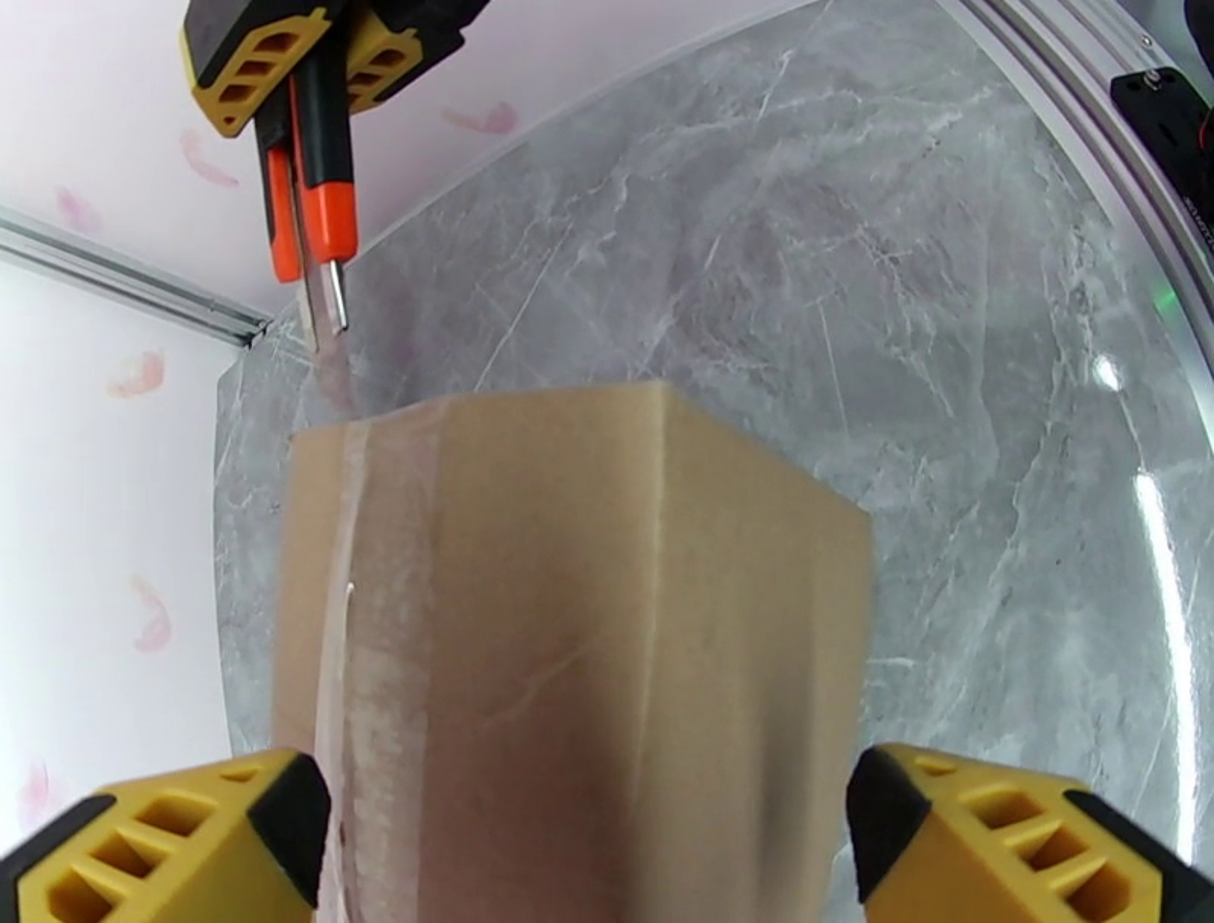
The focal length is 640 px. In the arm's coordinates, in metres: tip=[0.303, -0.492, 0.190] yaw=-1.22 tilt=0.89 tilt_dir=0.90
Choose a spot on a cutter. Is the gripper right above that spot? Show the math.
Cutter: at (311, 199)
Where the gripper would land: (831, 682)
Gap right in the image ~ -0.070 m
Gap up in the image ~ 0.123 m
Image right, in the arm's axes = (cos(yaw), sin(yaw)) = (cos(-1.22), sin(-1.22)) = (0.344, -0.939)
Image up, in the arm's axes = (-sin(yaw), cos(yaw)) = (0.939, 0.344)
Move = gap right * image right + gap up * image up = -0.070 * (0.344, -0.939) + 0.123 * (0.939, 0.344) = (0.091, 0.108) m
Goal = tip + move = (0.303, -0.492) + (0.091, 0.108) = (0.394, -0.384) m
Distance to move = sqrt(0.091**2 + 0.108**2) = 0.141 m
Lined up (within 0.02 m)? 0.141 >= 0.02, so no
